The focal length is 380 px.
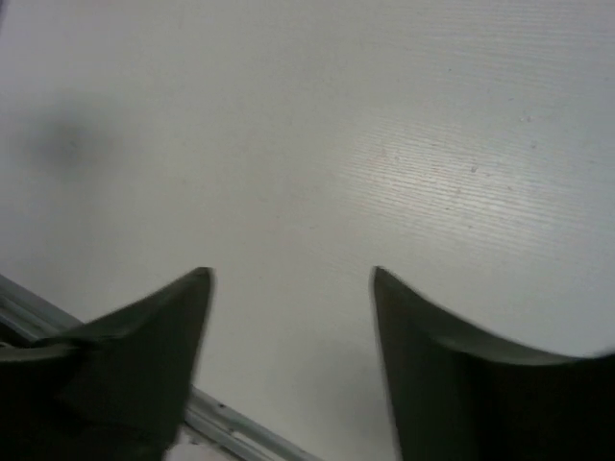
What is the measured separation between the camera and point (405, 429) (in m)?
0.10

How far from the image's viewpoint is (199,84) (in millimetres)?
430

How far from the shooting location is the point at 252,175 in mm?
391

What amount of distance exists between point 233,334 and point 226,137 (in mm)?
209

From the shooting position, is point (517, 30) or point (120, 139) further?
point (120, 139)

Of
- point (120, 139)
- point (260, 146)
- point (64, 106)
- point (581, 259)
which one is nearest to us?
point (581, 259)

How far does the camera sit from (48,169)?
51.6 cm

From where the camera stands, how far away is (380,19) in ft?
1.17

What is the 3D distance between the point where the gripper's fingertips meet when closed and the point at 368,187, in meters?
0.21

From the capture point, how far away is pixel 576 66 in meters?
0.29

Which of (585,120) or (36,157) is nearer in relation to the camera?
(585,120)

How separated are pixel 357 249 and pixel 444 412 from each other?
272 millimetres

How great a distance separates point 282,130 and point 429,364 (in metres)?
0.34

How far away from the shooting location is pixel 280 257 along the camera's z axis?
37.0 cm

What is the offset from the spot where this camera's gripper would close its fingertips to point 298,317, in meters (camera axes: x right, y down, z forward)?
(-0.003, 0.060, 0.208)

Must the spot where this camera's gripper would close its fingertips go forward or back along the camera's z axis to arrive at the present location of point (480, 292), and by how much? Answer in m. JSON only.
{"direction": "forward", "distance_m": 0.152}

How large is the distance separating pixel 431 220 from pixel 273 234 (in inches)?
5.94

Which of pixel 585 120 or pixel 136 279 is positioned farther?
pixel 136 279

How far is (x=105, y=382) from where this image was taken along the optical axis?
0.07 m

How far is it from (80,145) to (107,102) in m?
0.07

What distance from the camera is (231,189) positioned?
1.310 ft

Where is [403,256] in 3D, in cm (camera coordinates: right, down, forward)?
(8.3, 1.8, 32.7)

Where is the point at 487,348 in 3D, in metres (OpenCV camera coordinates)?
(0.036, 0.022, 0.075)

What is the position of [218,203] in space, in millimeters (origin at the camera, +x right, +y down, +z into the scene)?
(-96, -36, 404)

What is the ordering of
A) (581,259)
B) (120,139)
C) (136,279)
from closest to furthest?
1. (581,259)
2. (136,279)
3. (120,139)

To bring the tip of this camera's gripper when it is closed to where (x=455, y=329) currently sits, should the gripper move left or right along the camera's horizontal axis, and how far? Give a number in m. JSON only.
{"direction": "right", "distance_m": 0.041}

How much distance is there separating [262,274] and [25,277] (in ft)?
1.22
